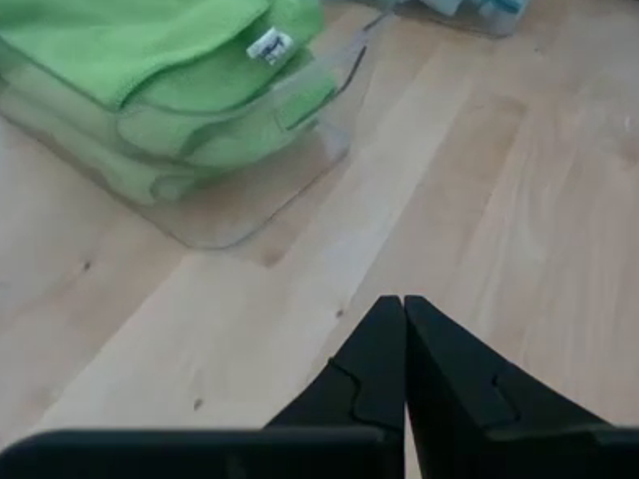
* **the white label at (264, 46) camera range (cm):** 31.0
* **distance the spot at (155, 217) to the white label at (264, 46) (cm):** 11.8
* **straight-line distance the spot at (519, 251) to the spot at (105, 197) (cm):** 25.0
